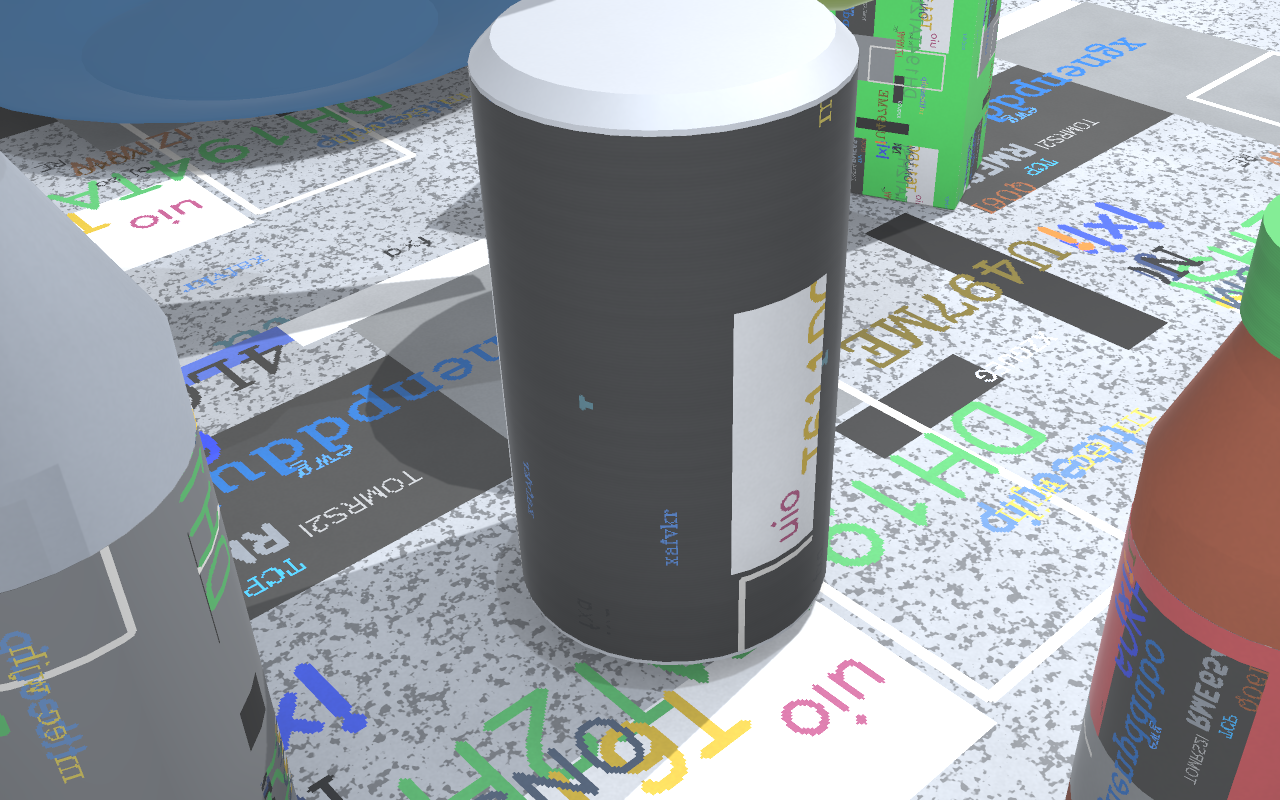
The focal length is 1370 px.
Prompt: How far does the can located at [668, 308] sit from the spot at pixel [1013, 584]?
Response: 116 millimetres

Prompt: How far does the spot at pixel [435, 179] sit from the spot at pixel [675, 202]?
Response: 263 millimetres

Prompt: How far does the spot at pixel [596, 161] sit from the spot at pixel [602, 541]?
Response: 78 millimetres

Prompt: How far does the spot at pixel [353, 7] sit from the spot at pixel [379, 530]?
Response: 346 millimetres

